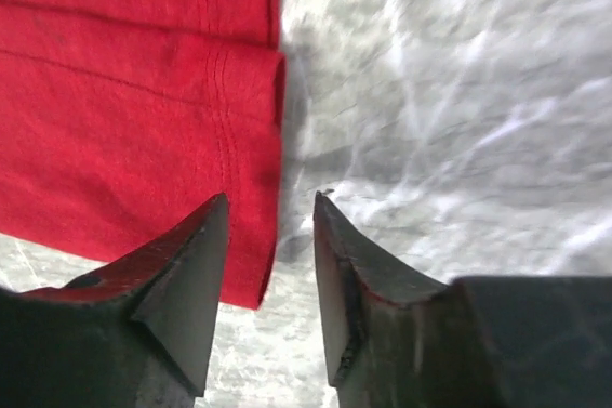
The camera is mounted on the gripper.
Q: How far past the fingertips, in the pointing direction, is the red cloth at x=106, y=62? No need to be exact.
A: 4 centimetres.
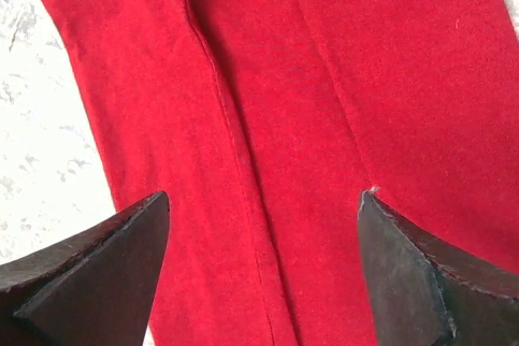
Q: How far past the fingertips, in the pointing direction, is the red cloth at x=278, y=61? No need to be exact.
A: 12 centimetres.
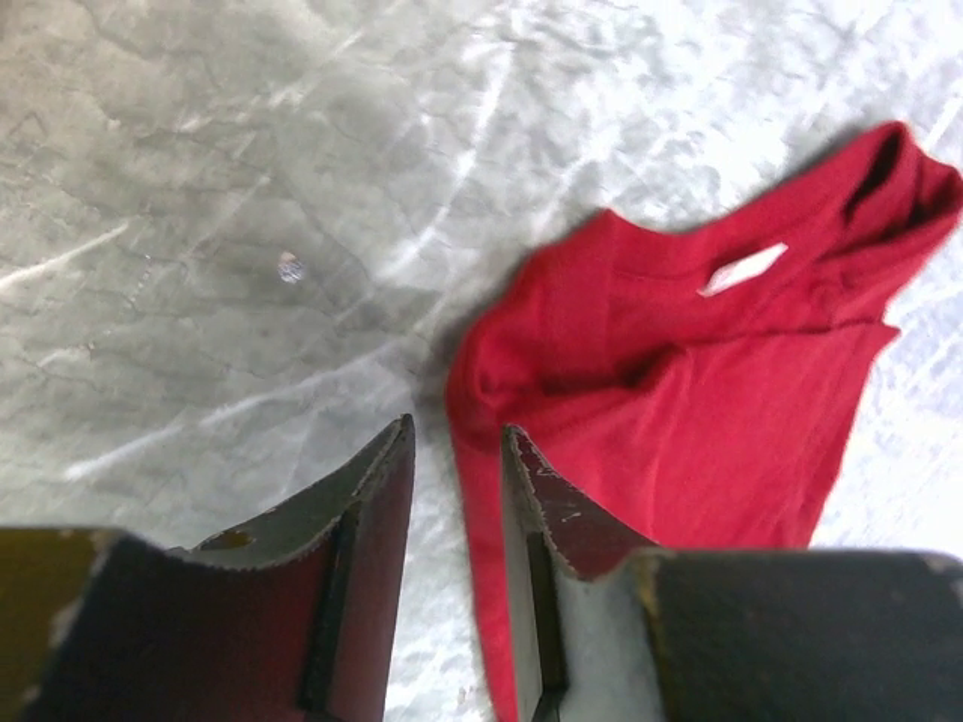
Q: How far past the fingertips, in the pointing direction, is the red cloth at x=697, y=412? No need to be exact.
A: 6 centimetres.
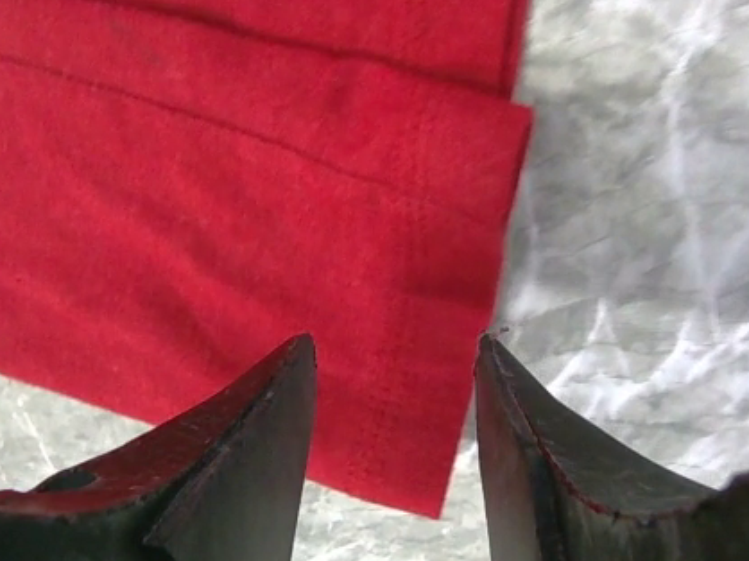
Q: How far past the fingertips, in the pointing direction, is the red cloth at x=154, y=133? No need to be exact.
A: 5 centimetres.
